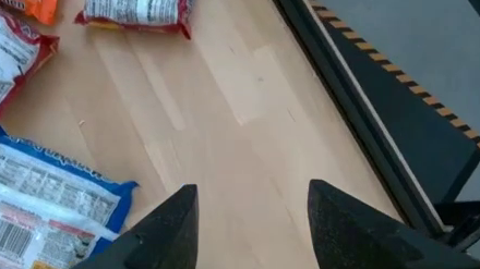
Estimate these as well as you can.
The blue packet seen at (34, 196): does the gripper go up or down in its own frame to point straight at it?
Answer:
Move down.
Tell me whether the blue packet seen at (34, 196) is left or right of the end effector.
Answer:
Confirmed: left.
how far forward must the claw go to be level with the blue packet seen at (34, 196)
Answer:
About 0.157 m along the axis.
